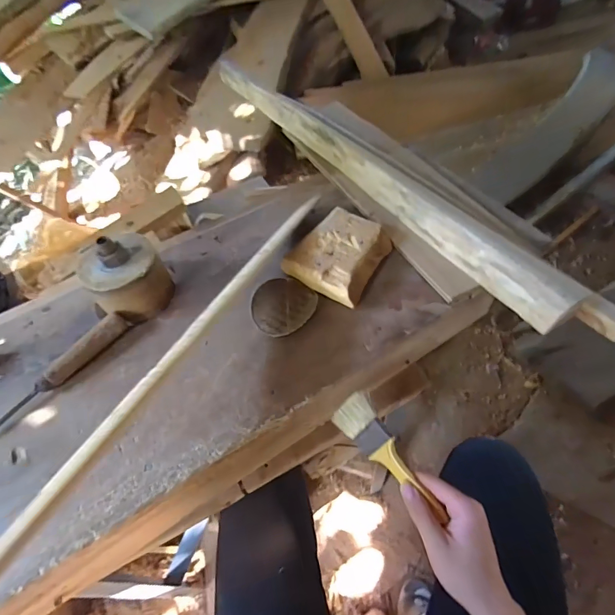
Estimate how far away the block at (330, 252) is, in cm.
55.4
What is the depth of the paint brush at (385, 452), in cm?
44.8
